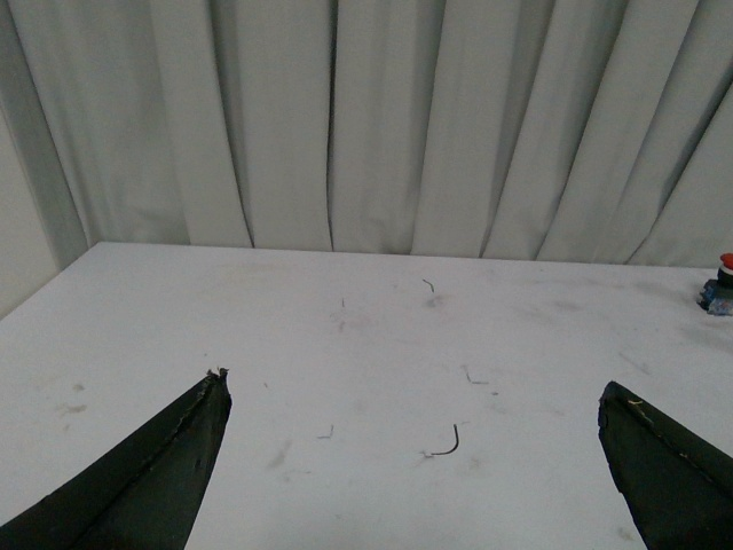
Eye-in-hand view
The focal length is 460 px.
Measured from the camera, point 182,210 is 68cm away.
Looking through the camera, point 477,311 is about 59cm away.
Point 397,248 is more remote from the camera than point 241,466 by 32cm.
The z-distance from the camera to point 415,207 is 65cm.
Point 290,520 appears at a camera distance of 34cm.
